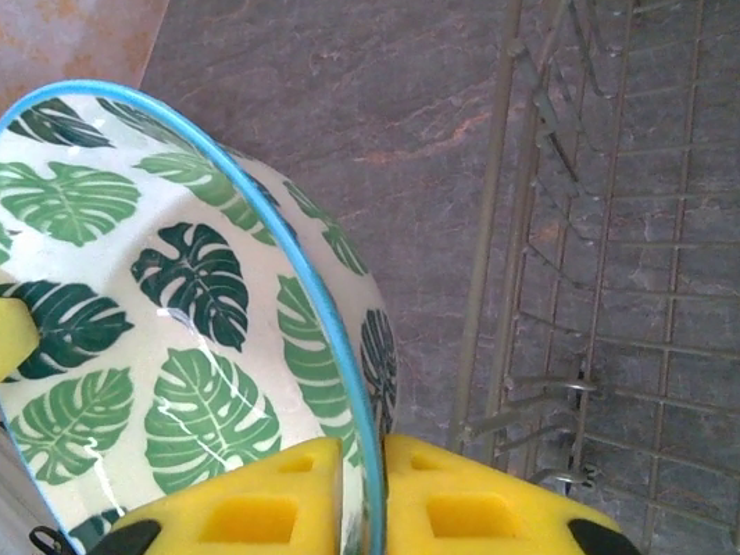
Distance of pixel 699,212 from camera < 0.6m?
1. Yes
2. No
1
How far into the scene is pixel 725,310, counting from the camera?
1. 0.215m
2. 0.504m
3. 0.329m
3
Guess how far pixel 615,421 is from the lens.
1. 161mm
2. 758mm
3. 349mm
3
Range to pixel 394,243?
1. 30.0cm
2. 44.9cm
2
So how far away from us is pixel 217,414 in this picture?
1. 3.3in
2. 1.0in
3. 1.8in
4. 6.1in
4
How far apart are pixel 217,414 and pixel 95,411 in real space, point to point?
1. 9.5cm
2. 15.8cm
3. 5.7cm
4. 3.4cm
4
